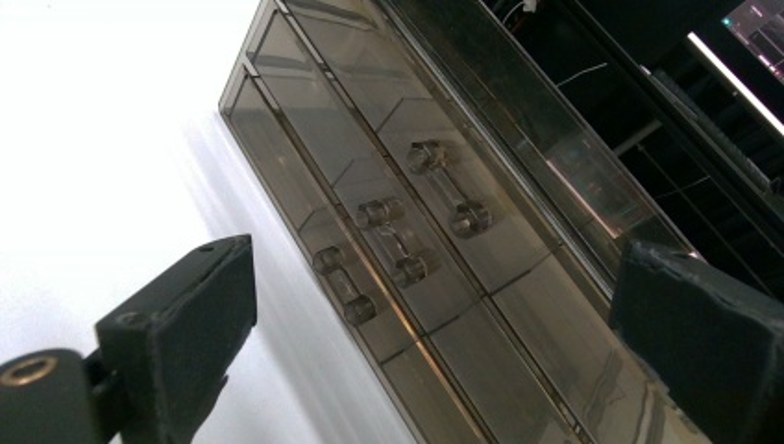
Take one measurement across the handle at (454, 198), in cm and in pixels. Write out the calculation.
True size ≈ 3.5 cm
Opposite edges: (415, 143), (478, 232)
Size in pixels = √((478 - 415)² + (232 - 143)²) = 109 px
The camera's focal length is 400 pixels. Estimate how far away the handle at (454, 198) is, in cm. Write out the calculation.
Distance = focal length × true size / size in pixels = 400 × 3.5 / 109 = 12.8 cm
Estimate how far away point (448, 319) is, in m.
0.15
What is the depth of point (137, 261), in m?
0.14
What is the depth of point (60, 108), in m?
0.16
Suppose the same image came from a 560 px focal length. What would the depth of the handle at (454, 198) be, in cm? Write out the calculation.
Distance = focal length × true size / size in pixels = 560 × 3.5 / 109 = 18.0 cm
